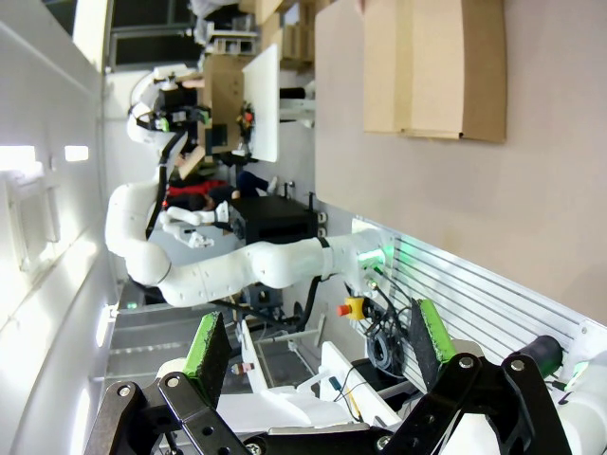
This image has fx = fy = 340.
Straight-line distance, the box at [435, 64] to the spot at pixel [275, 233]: 2.51 m.
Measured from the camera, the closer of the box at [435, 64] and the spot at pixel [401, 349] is the box at [435, 64].
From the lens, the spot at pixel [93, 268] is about 4.00 m away.
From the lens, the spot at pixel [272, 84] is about 1.60 m away.
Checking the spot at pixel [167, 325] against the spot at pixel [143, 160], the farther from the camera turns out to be the spot at pixel [143, 160].
